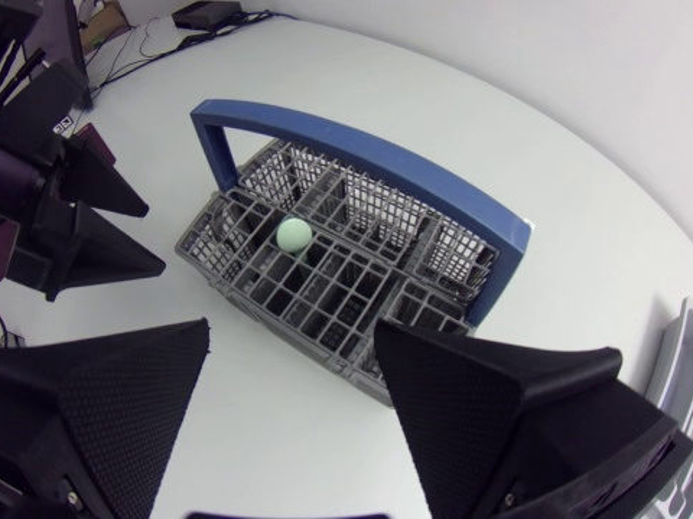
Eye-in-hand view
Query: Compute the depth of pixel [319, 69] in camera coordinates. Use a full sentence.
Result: The depth of pixel [319, 69] is 543 millimeters.
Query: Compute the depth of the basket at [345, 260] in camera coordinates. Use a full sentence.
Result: The depth of the basket at [345, 260] is 225 millimeters.
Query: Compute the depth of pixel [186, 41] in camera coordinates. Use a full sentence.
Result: The depth of pixel [186, 41] is 669 millimeters.
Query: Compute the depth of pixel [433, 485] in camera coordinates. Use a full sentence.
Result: The depth of pixel [433, 485] is 71 millimeters.
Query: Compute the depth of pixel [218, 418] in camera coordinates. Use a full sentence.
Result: The depth of pixel [218, 418] is 281 millimeters.
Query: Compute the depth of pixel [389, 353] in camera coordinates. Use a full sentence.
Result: The depth of pixel [389, 353] is 100 millimeters.
